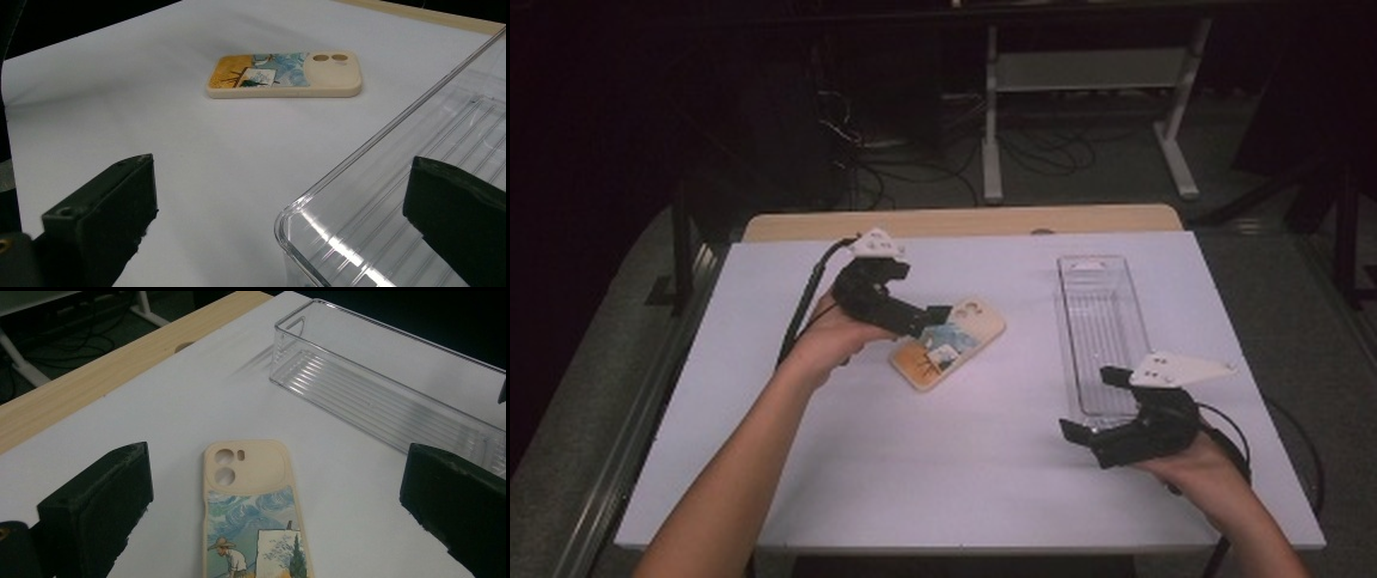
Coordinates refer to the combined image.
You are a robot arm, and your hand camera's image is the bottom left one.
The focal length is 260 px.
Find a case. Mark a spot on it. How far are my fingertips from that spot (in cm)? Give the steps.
Where the fingertips would meet: at (275, 451), depth ≈ 11.4 cm
Case: at (253, 511), depth ≈ 21.9 cm
Ahead = object depth - fingertip depth = 21.9 - 11.4 = 10.5 cm
Right of the fingertips ≈ -0.9 cm
Down from the fingertips ≈ 5.8 cm
Straight-line distance = √(ahead² + right² + down²) = √(10.5² + (-0.9)² + 5.8²) = 12.0 cm
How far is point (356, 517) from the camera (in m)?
0.23
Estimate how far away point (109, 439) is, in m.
0.26
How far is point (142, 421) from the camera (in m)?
0.28
